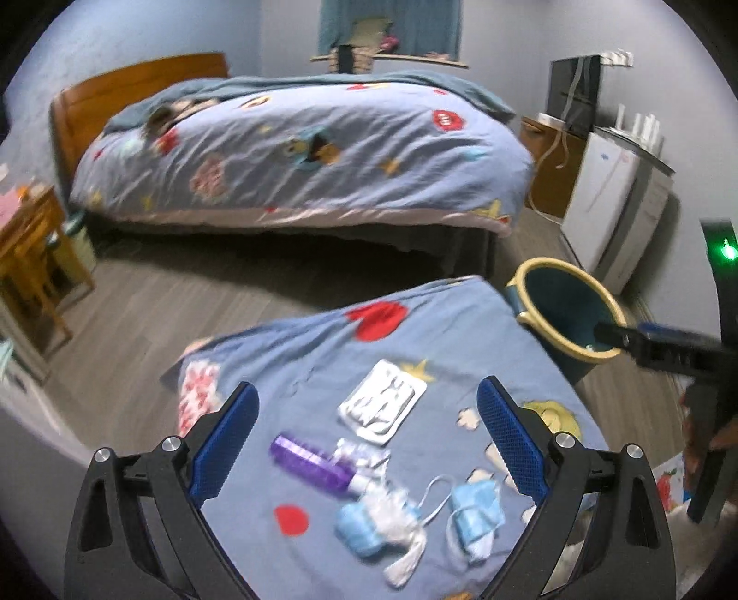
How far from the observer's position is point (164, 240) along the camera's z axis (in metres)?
1.00

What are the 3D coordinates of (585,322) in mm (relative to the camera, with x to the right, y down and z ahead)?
(482, 39, 499)

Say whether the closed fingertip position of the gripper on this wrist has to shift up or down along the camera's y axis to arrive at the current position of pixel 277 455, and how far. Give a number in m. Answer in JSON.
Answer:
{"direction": "down", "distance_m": 0.121}

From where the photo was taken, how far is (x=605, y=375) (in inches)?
23.48

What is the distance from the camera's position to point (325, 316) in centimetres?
40.9

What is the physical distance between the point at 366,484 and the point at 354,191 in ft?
1.83

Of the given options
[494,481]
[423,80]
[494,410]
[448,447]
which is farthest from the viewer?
[423,80]

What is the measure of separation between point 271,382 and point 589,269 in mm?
1123

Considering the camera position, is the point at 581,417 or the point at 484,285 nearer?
the point at 581,417

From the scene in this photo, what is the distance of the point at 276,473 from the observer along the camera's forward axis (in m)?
0.25

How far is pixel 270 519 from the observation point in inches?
8.42

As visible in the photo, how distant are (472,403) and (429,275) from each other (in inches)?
22.75

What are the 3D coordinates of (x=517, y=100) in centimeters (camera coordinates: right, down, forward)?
(151.6, -208.9, 205.0)

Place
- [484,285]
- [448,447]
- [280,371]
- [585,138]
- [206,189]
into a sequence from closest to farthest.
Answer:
[448,447]
[280,371]
[484,285]
[206,189]
[585,138]

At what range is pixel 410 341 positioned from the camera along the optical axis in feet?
1.29

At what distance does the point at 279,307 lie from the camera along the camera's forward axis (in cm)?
75.2

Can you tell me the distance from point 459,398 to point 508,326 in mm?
155

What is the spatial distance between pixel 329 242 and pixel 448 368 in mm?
717

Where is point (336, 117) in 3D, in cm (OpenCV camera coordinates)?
(-7.5, -43.6, 55.2)

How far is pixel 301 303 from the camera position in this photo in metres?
0.77

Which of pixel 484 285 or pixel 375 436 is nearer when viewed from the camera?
pixel 375 436

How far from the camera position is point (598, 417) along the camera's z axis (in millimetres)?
509

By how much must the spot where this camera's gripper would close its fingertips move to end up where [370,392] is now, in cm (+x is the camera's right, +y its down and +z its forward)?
(0.1, 6.9, 19.8)

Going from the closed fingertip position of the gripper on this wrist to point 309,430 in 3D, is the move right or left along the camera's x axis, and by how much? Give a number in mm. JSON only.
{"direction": "left", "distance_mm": 68}

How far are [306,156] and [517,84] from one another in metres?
2.82

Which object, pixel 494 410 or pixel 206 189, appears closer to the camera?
pixel 494 410

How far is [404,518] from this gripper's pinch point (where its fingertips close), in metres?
0.18
